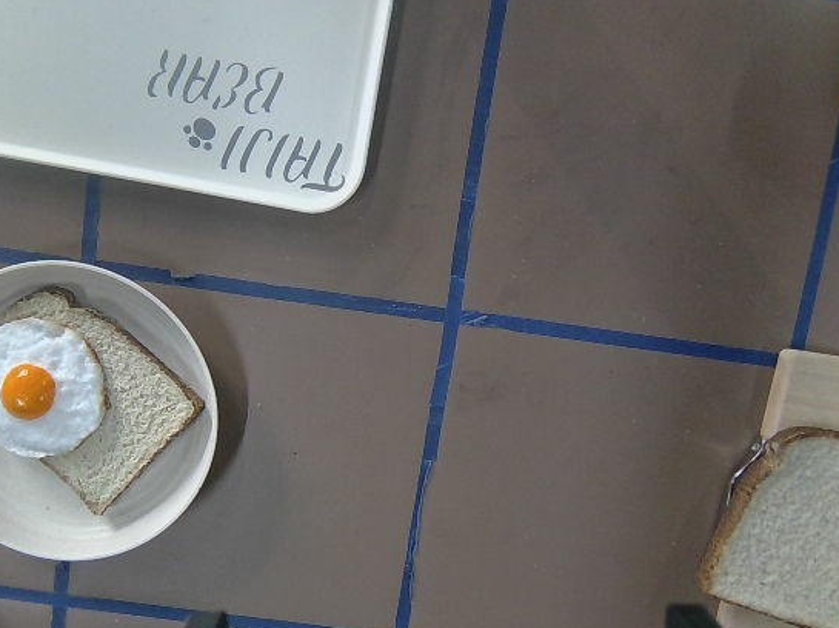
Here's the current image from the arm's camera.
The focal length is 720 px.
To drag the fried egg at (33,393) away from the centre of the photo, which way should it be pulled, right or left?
left
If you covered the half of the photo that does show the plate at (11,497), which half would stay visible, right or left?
right
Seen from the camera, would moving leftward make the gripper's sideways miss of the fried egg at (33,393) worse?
no
